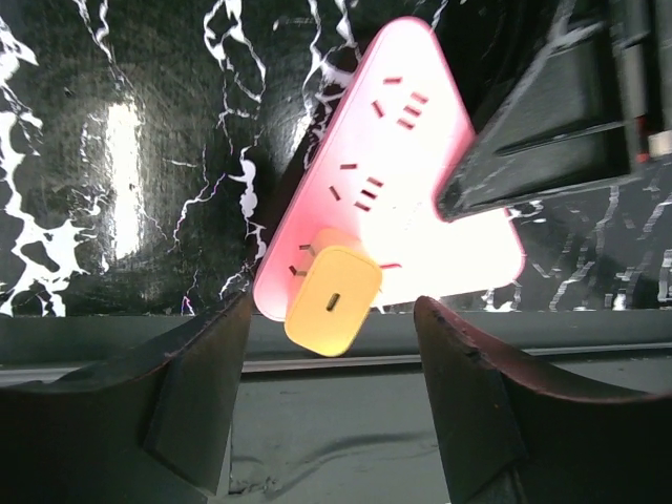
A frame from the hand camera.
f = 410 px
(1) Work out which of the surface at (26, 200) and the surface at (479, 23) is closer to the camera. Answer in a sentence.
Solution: Pretty sure it's the surface at (26, 200).
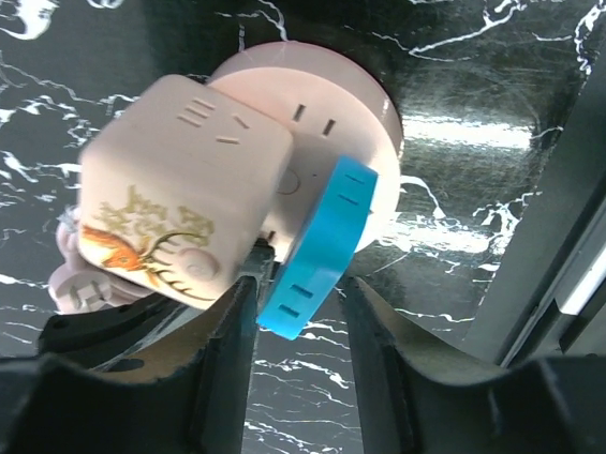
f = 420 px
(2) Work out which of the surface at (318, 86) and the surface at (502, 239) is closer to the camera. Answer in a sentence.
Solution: Pretty sure it's the surface at (318, 86).
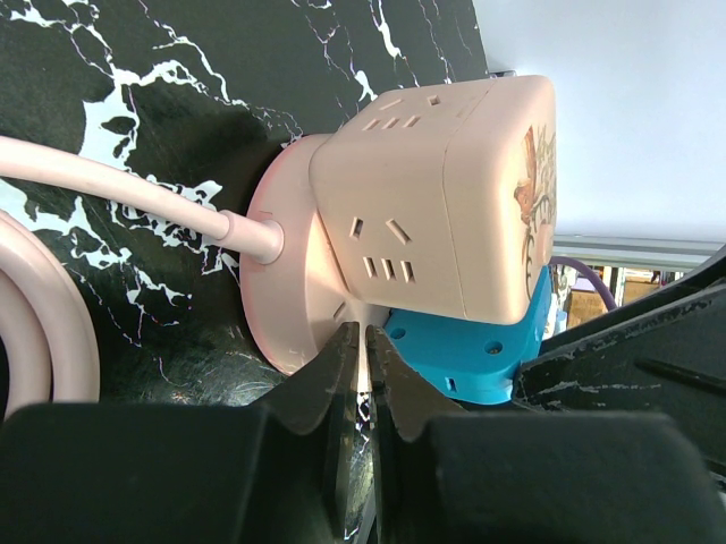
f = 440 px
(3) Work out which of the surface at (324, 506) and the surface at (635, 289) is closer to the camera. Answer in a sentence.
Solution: Pretty sure it's the surface at (324, 506).
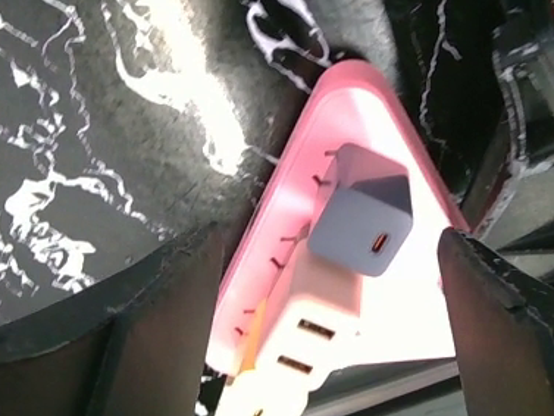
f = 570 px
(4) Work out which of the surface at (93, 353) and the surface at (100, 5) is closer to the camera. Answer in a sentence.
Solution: Pretty sure it's the surface at (93, 353).
